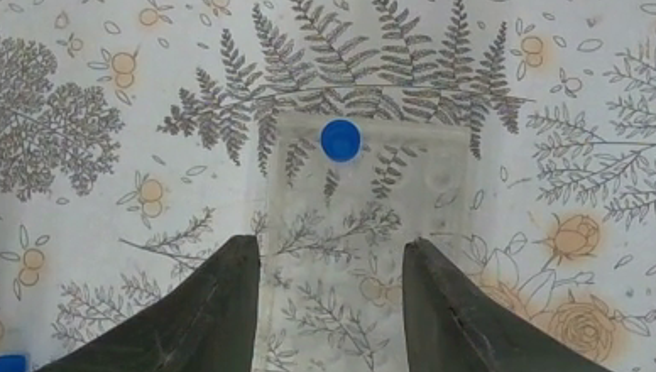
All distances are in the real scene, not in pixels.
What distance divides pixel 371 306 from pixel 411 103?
89mm

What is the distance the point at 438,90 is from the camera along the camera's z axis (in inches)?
12.46

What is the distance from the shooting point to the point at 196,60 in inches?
12.91

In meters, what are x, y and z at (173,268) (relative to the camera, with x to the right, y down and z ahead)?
(-0.067, 0.035, 0.320)

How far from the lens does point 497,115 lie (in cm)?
31.3

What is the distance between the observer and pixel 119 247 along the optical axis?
32.3 centimetres

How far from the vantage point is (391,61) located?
320mm

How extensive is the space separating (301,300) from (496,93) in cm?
12.2

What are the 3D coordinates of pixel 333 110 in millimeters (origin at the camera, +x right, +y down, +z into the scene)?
(3, -33, 320)

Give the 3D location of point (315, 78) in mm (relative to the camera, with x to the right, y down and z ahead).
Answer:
(-6, -48, 322)

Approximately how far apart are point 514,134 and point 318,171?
0.281ft

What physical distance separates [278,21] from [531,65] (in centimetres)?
11.3

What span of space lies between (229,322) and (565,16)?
10.04 inches

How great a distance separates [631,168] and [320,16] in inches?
5.86

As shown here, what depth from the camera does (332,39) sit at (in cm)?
32.3

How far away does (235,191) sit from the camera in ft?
1.051

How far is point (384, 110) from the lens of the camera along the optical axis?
0.318 metres

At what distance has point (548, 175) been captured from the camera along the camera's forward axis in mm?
309
